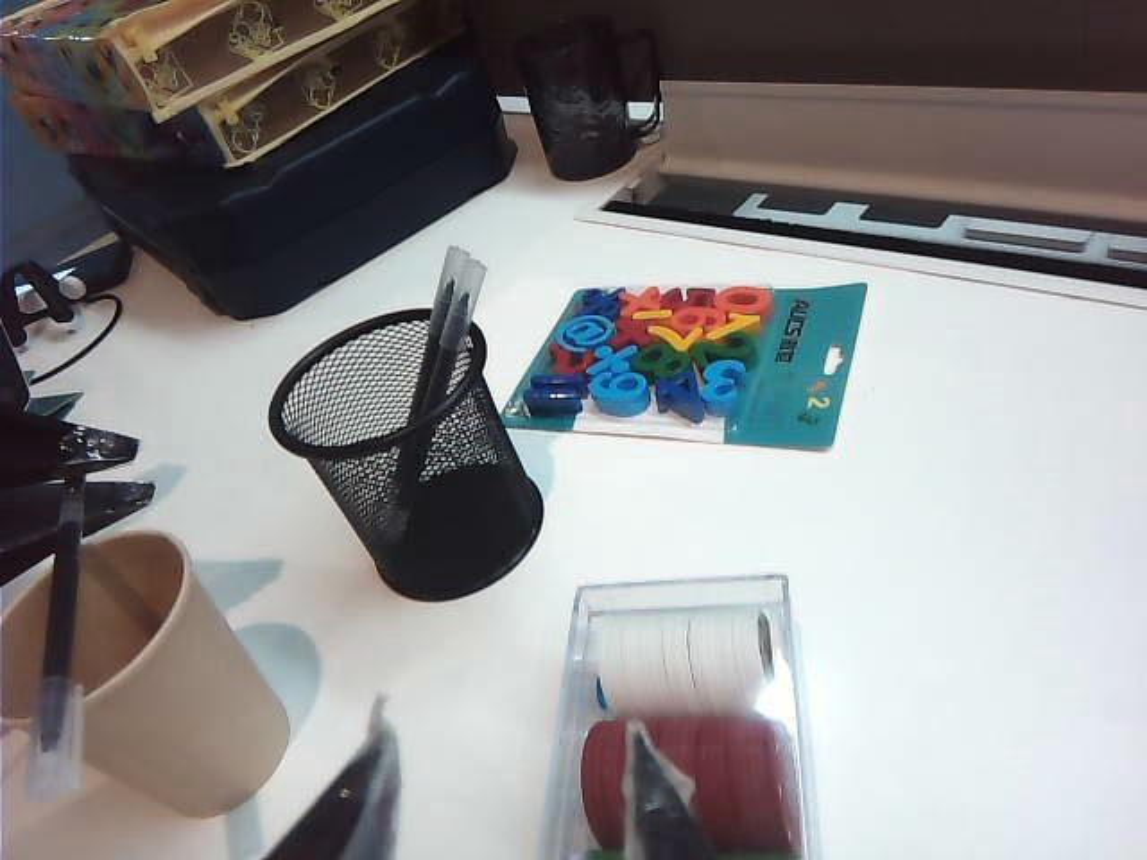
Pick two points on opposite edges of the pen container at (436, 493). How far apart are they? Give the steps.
Physical size: about 12.8 cm
Opposite edges: (339, 334), (515, 565)
Size in pixels = sqrt((515 - 339)^2 + (565 - 334)^2) = 290 px
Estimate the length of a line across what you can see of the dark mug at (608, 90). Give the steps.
Physical size: about 10.3 cm
Opposite edges: (532, 113), (659, 75)
Size in pixels = sqrt((659 - 532)^2 + (113 - 75)^2) = 133 px
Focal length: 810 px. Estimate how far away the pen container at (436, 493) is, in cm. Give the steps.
Depth = focal length * physical size / size in pixels = 810 * 12.8 / 290 = 35.8 cm
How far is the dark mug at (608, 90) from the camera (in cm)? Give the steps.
Depth = focal length * physical size / size in pixels = 810 * 10.3 / 133 = 62.7 cm
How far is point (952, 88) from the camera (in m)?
0.487
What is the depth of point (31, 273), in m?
0.650
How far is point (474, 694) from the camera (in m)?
0.321
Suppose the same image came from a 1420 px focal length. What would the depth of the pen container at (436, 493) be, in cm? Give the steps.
Depth = focal length * physical size / size in pixels = 1420 * 12.8 / 290 = 62.7 cm
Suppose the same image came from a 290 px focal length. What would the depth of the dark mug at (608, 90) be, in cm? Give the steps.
Depth = focal length * physical size / size in pixels = 290 * 10.3 / 133 = 22.5 cm
